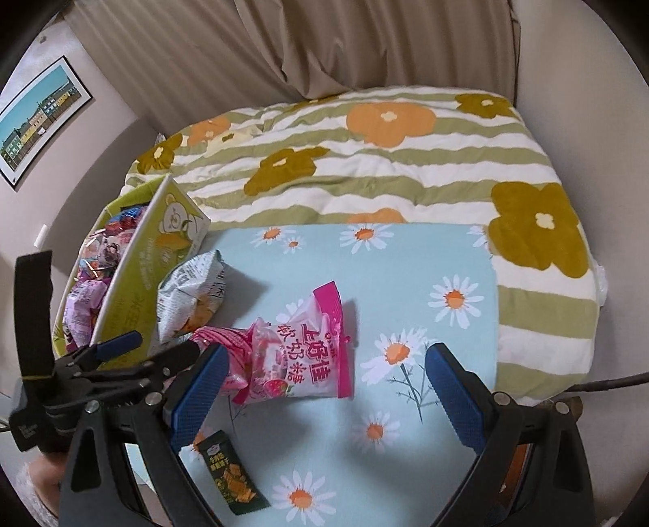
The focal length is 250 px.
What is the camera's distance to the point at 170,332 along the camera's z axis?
8.05 inches

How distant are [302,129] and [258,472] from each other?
3.037ft

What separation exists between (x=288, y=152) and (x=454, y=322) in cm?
72.8

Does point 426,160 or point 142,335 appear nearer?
point 142,335

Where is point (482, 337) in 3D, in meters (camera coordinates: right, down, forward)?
(0.136, 0.053, 0.181)

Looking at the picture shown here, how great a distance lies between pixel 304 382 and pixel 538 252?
464mm

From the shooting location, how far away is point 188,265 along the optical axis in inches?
9.60

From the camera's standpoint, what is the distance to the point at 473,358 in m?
0.176

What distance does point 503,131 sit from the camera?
1.614 ft

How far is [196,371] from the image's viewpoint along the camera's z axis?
85mm

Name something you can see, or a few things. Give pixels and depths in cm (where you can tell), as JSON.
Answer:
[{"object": "green box", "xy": [133, 284], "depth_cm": 23.5}, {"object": "light blue daisy cloth", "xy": [406, 284], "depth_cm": 23.3}, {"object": "striped floral blanket", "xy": [385, 162], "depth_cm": 57.5}, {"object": "dark green packet", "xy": [233, 474], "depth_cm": 17.8}, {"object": "beige curtain", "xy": [324, 48]}, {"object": "pink strawberry candy packet", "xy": [300, 357], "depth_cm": 19.4}]

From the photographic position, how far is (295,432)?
0.197 metres

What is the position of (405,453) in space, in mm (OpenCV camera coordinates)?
(65, 144, 159)

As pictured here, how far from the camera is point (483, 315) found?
0.621 ft

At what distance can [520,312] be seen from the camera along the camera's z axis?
0.325 metres

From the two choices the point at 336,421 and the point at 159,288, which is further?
the point at 159,288

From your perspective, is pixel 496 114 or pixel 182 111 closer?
pixel 496 114

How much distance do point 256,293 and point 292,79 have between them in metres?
1.071
